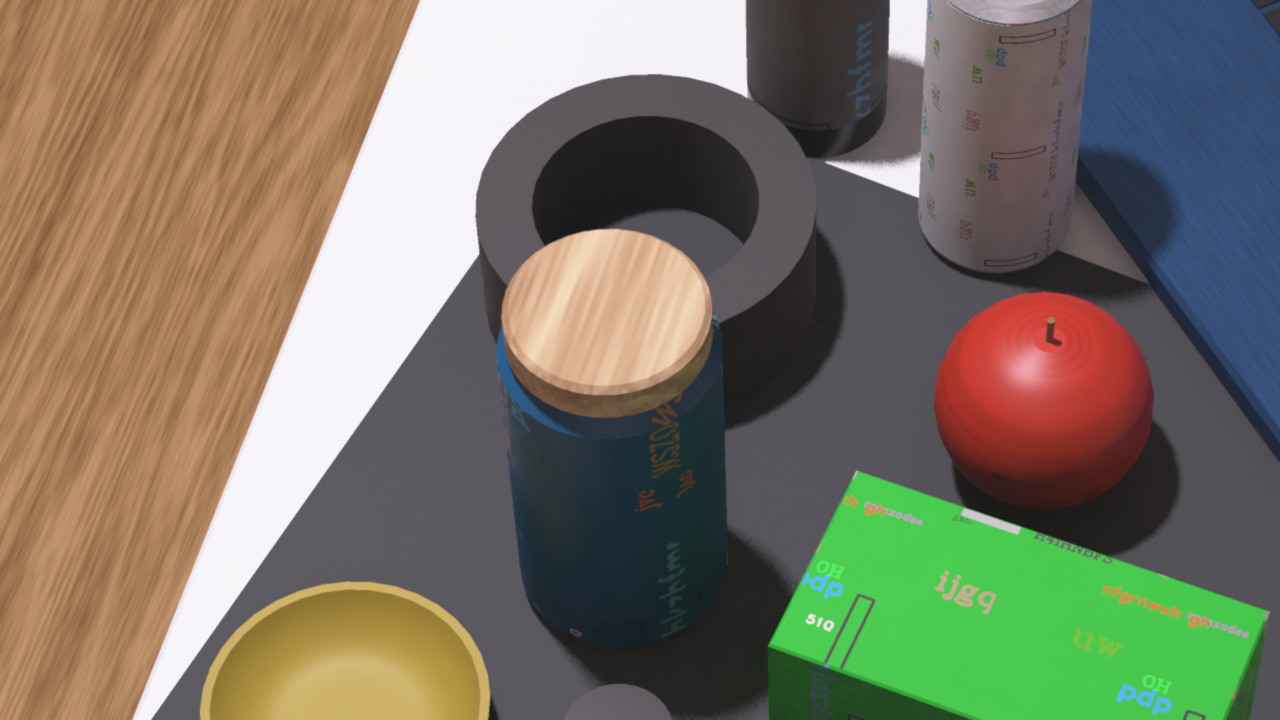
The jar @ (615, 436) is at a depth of 1.04 m.
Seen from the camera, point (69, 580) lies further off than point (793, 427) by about 0.85 m.
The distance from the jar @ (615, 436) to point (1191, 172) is 0.29 m.
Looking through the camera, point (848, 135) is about 1.25 m away.
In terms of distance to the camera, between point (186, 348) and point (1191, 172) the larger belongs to point (186, 348).
